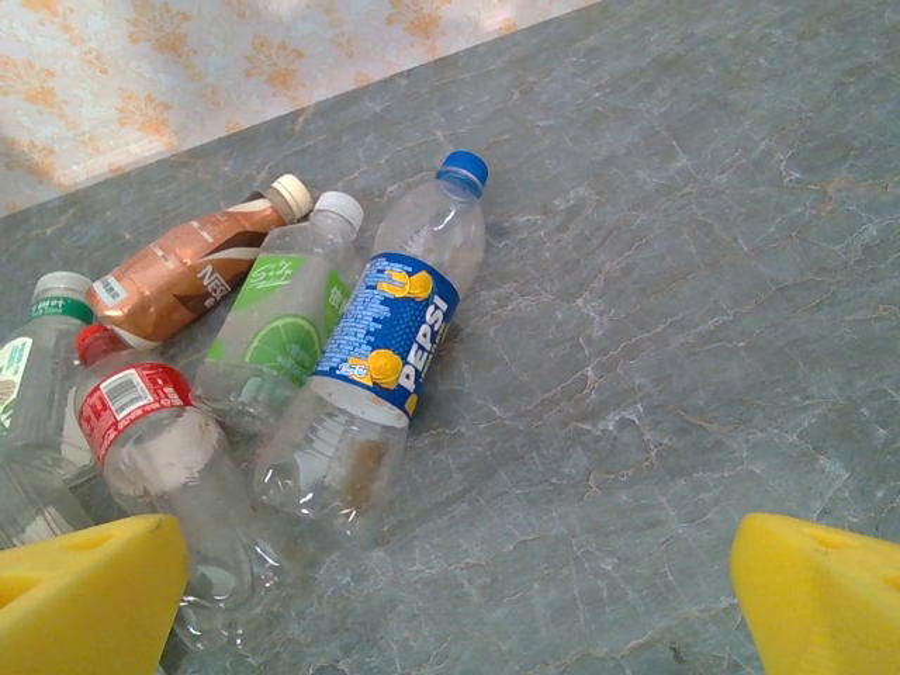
Operator: Does a leftward translation of the gripper move it away from the green-capped bottle located at [35, 373]?
(A) Yes (B) No
Robot: B
Operator: From the brown bottle located at [190, 267], is the green-capped bottle located at [35, 373] down or up in the frame?
(A) up (B) down
Robot: B
Operator: Which object is more distant from the gripper's fingertips, the Pepsi bottle located at [387, 345] or the lime-label bottle located at [281, 331]?
(A) the Pepsi bottle (B) the lime-label bottle
Robot: B
Operator: Using the brown bottle located at [190, 267] as the origin, is the red-label bottle located at [141, 422] up or down along the image's vertical axis?
(A) up (B) down
Robot: B
